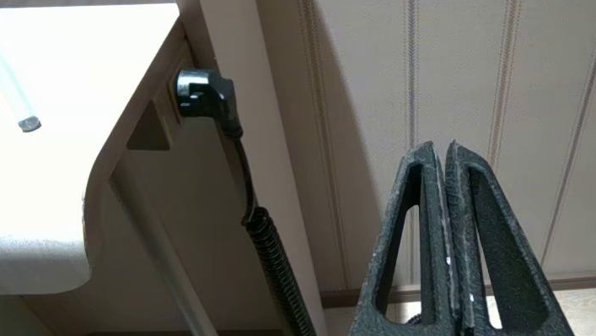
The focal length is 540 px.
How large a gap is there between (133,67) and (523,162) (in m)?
0.809

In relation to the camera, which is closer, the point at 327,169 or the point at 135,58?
the point at 135,58

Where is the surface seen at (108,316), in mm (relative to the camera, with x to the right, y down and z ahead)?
(-462, 369, 1453)

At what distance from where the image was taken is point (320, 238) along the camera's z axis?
4.043 ft

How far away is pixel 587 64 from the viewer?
81.1 cm

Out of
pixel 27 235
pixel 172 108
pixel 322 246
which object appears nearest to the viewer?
pixel 27 235

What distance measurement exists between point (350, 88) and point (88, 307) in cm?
91.6

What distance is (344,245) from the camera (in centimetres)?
125.1

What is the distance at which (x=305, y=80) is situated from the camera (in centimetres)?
87.2

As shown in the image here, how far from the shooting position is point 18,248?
32.6 cm

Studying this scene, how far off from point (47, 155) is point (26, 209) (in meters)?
0.039

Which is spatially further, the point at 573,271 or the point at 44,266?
the point at 573,271

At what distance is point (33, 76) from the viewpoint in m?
0.420

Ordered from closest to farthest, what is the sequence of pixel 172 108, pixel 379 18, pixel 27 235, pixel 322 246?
1. pixel 27 235
2. pixel 172 108
3. pixel 379 18
4. pixel 322 246

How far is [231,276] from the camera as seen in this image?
3.612ft

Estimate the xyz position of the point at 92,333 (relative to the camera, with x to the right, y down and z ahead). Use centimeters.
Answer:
(-52.2, 42.7, 151.8)

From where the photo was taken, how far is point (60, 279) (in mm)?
338

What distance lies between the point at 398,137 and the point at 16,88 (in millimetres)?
663

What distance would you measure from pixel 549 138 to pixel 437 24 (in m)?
0.351

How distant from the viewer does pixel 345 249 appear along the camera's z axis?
1265 mm

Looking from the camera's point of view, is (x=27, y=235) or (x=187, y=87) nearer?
(x=27, y=235)

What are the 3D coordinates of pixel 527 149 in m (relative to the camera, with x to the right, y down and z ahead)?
(0.430, -0.037, 0.974)

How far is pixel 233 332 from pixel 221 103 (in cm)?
91.7
